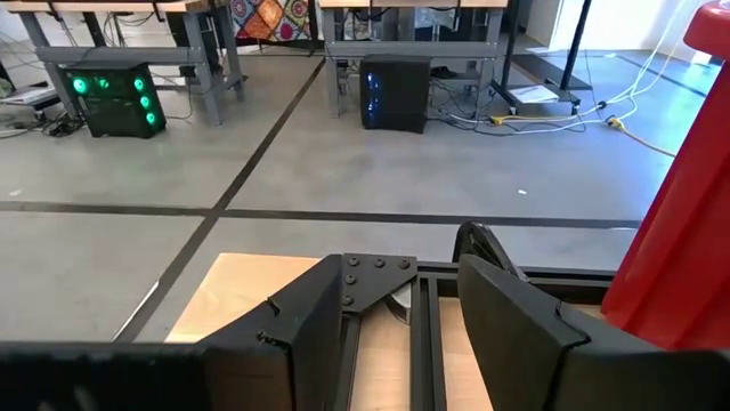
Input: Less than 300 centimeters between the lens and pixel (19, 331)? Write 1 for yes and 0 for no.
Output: 1
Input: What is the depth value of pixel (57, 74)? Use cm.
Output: Depth: 253.3 centimeters.
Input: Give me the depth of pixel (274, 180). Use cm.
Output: Pixel (274, 180) sits about 208.5 centimeters away.
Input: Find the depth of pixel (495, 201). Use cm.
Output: That's 190.1 centimeters.
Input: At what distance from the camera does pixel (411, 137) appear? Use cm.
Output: Approximately 254.8 centimeters.
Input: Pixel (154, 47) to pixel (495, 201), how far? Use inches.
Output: Around 97.0 inches.
